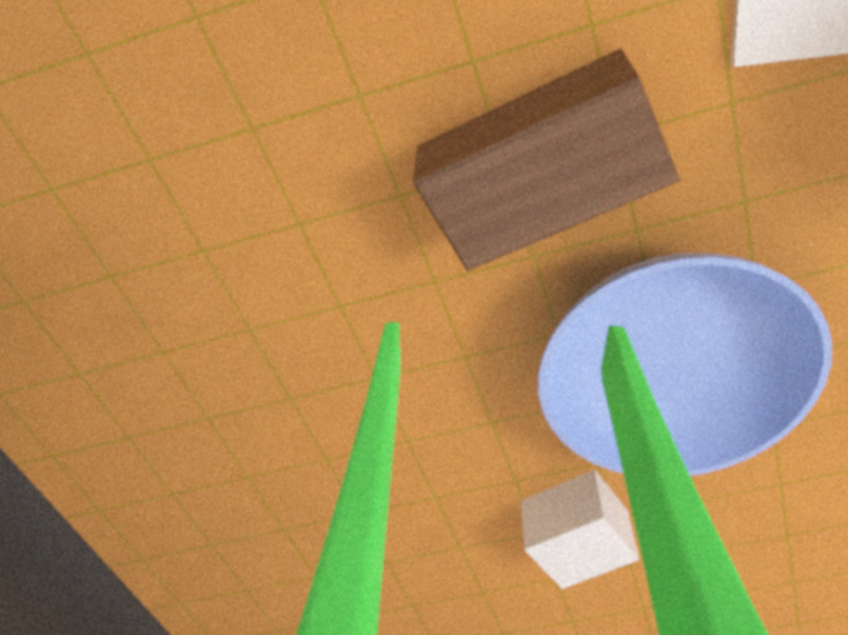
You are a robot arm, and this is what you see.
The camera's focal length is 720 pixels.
measured fingertip distance to the bowl at (693, 357): 21 cm
depth to the block at (577, 529): 33 cm
the block at (577, 529) horizontal offset from tool tip: right by 5 cm
